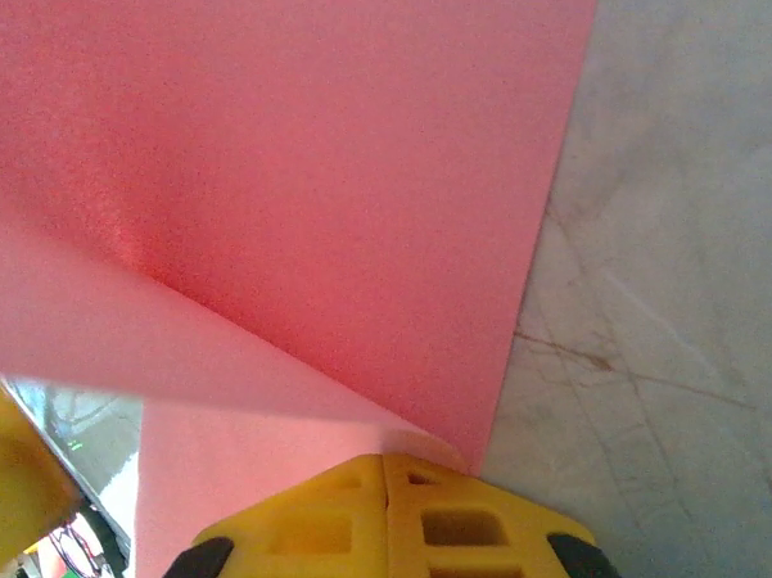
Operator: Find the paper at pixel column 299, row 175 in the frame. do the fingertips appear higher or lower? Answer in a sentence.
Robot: In the frame, the fingertips appear lower than the paper at pixel column 299, row 175.
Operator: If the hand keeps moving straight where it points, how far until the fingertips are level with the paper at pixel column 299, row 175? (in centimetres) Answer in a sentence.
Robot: Depth-wise, along the approach, the paper at pixel column 299, row 175 lies in front of the fingers by 0.8 cm.
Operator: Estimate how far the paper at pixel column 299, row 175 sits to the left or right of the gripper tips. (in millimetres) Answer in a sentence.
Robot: The off-center distance of the paper at pixel column 299, row 175 from the gripper centerline is 14 mm to the left.
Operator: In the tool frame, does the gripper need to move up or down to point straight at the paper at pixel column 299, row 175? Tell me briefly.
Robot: Move up.
